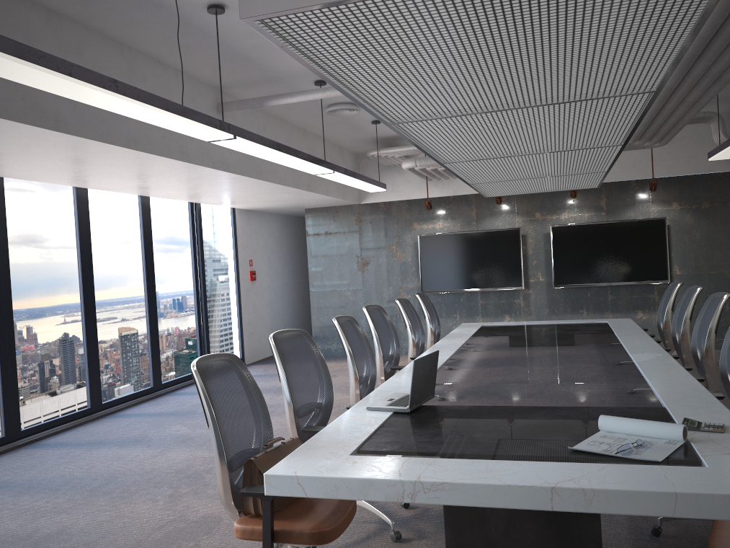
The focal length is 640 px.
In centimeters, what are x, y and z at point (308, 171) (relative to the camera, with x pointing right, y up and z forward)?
(-54, 97, 609)

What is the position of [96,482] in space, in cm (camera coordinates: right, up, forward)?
(-206, -160, 490)

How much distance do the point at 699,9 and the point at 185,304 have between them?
795 cm

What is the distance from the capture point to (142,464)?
5.28m

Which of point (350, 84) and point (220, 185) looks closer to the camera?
point (350, 84)

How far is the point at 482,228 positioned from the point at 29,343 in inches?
258

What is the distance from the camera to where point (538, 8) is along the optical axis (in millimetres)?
1986

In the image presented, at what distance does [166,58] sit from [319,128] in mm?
3269

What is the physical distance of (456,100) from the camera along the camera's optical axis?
122 inches

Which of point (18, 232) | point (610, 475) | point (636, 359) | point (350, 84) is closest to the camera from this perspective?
point (610, 475)

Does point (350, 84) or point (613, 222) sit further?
point (613, 222)

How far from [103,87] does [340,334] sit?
2301 mm

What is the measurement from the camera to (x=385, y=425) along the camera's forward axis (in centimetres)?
317

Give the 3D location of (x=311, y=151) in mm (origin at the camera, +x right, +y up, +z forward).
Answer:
(-722, 1663, 8648)

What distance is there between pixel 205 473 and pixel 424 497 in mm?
3089

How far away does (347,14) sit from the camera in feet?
6.37

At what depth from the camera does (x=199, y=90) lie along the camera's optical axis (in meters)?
5.96

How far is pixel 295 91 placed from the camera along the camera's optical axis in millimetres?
6544

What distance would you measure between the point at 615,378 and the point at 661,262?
6019 mm

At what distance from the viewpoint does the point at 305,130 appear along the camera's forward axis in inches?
333

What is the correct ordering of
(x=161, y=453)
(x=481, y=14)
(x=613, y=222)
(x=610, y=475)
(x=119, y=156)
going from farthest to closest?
1. (x=613, y=222)
2. (x=161, y=453)
3. (x=119, y=156)
4. (x=610, y=475)
5. (x=481, y=14)

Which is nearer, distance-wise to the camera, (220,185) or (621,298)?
(220,185)

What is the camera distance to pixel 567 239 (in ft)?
31.6
